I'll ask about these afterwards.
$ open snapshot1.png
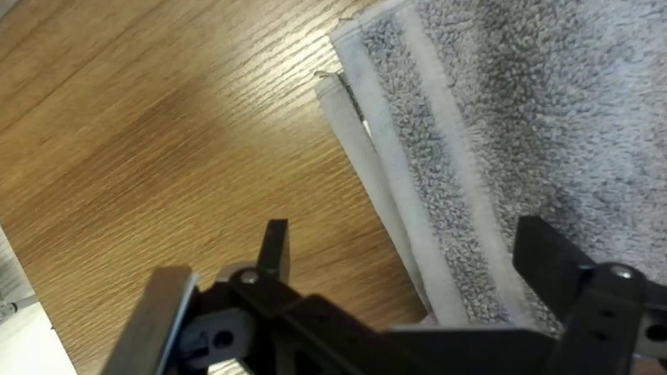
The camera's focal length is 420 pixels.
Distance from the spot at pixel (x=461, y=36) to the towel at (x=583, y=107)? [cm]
5.9 centimetres

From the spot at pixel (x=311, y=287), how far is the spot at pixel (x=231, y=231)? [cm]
5.7 centimetres

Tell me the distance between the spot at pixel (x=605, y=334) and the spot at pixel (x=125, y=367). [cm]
9.6 centimetres

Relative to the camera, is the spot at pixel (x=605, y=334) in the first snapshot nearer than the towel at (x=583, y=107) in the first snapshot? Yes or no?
yes

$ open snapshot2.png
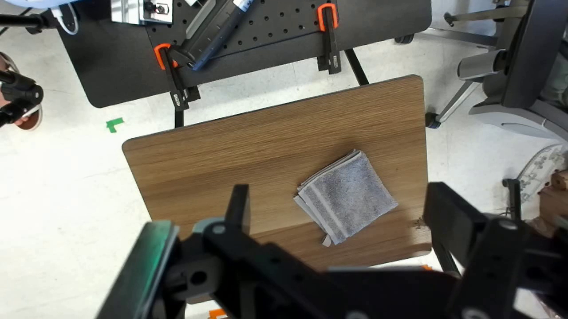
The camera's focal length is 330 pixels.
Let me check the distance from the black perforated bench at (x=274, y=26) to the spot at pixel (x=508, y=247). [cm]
55.1 centimetres

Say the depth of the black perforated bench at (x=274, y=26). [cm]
57.4 centimetres

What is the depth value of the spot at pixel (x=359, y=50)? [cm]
132.4 centimetres

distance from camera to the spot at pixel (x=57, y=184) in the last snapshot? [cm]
147.4 centimetres

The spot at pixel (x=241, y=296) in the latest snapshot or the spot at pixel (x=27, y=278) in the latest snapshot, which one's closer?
the spot at pixel (x=241, y=296) in the latest snapshot

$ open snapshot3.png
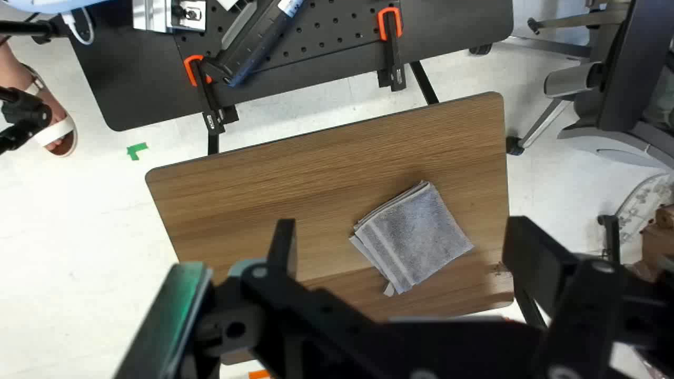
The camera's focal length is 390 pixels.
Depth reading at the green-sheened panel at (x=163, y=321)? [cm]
9.2 centimetres

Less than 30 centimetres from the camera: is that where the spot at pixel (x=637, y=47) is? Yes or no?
no

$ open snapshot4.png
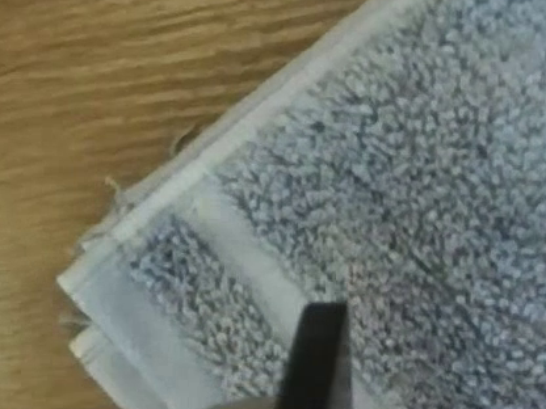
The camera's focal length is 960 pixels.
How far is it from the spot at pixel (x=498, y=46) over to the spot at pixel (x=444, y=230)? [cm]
4.3 centimetres

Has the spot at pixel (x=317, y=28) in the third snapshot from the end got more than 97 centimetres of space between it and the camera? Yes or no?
no

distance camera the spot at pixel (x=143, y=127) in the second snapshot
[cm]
141.2 centimetres

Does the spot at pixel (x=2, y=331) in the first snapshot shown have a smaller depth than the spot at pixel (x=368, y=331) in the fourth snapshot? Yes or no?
no

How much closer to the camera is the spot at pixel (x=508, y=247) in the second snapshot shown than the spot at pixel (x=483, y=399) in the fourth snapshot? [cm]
12.7 centimetres

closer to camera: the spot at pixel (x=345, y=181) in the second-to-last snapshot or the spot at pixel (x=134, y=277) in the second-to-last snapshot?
the spot at pixel (x=345, y=181) in the second-to-last snapshot

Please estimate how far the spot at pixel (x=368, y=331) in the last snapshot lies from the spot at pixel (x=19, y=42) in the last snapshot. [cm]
10.6 centimetres

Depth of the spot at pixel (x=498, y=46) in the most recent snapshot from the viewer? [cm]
20.5 centimetres

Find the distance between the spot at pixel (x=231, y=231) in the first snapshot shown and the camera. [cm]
24.3 centimetres

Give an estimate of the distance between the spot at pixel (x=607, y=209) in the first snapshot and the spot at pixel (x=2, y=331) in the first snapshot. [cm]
177.9 centimetres

